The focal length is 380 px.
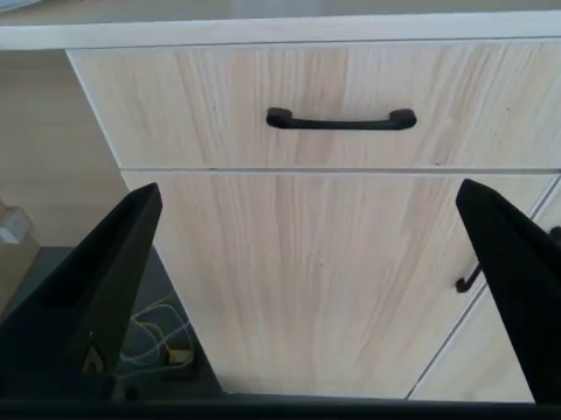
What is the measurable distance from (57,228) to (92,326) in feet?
4.441

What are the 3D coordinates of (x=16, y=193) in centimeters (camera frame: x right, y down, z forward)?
(-78.0, -5.0, 112.4)

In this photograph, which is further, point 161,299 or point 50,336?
point 161,299

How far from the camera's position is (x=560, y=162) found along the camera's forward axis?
0.399m

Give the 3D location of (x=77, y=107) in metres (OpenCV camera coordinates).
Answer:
(-0.473, -0.239, 0.887)

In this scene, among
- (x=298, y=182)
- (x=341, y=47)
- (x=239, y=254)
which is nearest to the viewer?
(x=341, y=47)

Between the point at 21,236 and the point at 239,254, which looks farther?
the point at 21,236

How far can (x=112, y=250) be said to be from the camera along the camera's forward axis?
9.0 cm

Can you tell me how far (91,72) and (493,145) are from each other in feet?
1.247

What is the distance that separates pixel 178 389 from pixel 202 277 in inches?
24.23

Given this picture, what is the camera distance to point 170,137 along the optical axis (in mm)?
372

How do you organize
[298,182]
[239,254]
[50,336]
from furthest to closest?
[239,254], [298,182], [50,336]

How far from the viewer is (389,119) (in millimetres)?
338

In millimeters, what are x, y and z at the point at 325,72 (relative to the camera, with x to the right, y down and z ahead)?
(37, -114, 315)

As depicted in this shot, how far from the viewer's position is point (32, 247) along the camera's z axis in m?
1.251

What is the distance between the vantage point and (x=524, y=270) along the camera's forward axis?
0.089m

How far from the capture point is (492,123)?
356mm

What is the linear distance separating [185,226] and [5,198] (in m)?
0.958

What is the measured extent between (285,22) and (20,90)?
0.843 meters

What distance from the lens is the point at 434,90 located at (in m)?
0.328

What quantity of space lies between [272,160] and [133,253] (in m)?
0.306

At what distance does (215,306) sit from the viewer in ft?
2.013

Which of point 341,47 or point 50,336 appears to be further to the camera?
point 341,47
